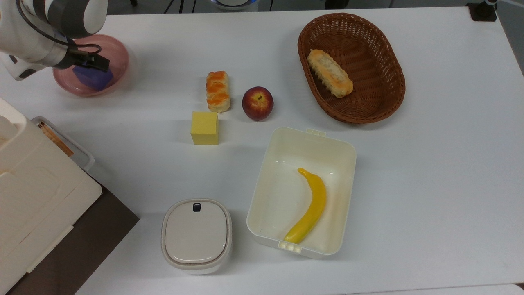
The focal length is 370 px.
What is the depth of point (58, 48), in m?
0.711
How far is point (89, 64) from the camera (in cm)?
84.5
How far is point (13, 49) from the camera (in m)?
0.621
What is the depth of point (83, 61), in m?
0.814
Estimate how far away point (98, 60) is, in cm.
82.3
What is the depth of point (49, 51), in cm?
69.4
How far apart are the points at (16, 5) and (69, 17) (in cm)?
9.0
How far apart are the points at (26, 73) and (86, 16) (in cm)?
22.1
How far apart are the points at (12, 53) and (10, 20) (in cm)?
7.1
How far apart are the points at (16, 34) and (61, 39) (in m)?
0.124
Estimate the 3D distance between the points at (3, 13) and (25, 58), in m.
0.124
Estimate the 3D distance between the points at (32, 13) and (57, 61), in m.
0.123
